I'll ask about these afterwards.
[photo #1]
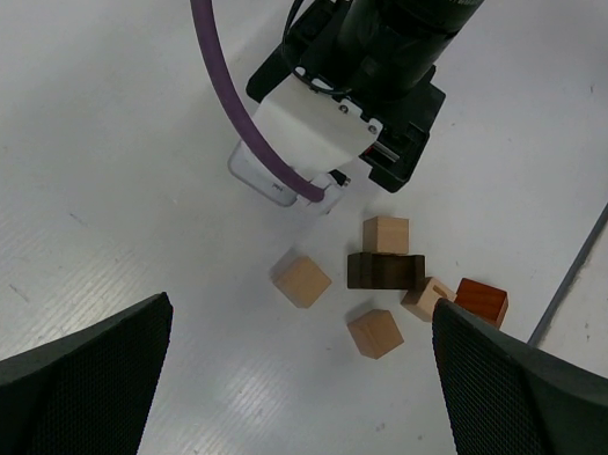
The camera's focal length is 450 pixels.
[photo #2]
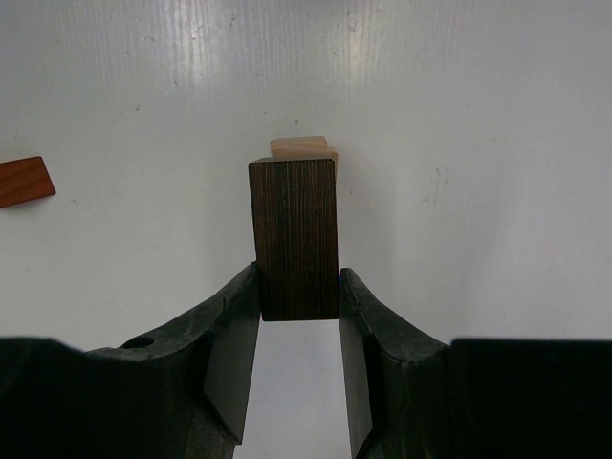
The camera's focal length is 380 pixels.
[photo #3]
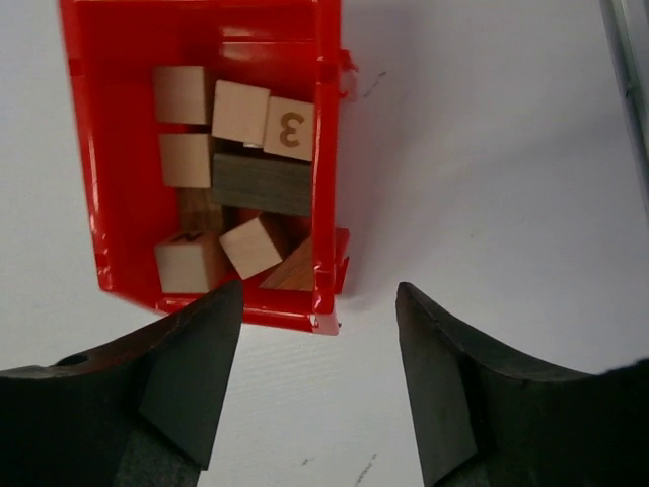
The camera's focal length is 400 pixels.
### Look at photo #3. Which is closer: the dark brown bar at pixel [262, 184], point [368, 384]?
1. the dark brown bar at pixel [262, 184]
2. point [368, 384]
1.

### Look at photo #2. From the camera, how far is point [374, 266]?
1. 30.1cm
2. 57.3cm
1.

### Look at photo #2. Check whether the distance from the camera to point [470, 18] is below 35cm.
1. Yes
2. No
1.

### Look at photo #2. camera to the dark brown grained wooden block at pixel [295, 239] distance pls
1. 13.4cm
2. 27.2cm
1.

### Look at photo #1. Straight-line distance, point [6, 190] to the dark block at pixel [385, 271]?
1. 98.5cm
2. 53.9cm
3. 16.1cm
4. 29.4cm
4.

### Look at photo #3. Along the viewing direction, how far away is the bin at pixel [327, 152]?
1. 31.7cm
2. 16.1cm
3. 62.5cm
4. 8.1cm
2.

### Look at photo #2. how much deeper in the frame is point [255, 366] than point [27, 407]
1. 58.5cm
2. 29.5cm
2.

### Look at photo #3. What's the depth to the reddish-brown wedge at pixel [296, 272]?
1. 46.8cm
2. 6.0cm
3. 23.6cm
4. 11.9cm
3.

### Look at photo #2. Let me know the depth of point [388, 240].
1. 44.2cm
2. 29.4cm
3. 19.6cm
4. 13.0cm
2.

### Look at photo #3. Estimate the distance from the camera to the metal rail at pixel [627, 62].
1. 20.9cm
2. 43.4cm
1.

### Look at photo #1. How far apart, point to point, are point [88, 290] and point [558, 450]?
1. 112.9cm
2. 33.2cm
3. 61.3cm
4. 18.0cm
2.

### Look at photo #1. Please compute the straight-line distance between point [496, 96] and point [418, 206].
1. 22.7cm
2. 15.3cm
2.

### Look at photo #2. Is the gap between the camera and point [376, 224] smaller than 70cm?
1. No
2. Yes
2.

